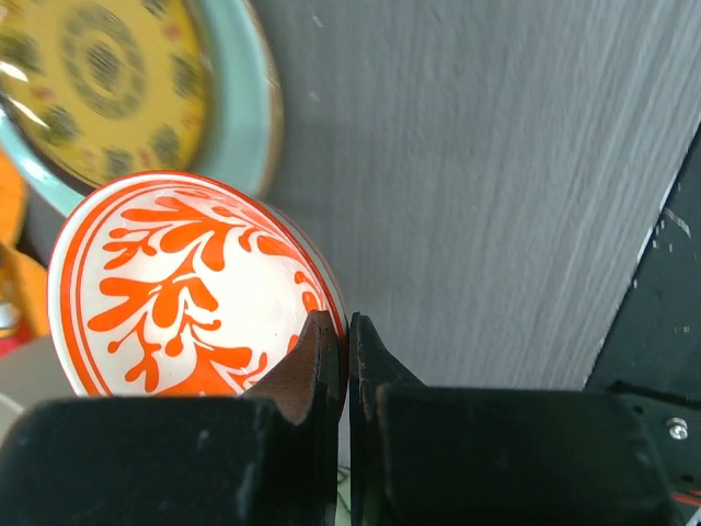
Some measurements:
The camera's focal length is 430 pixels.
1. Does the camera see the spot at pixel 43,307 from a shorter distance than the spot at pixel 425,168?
No
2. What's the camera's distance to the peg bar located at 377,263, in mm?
This photo doesn't show any peg bar.
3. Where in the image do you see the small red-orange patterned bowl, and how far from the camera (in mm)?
187,297, 175 millimetres
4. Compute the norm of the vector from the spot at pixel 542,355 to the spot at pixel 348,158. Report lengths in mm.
The spot at pixel 542,355 and the spot at pixel 348,158 are 161 millimetres apart.
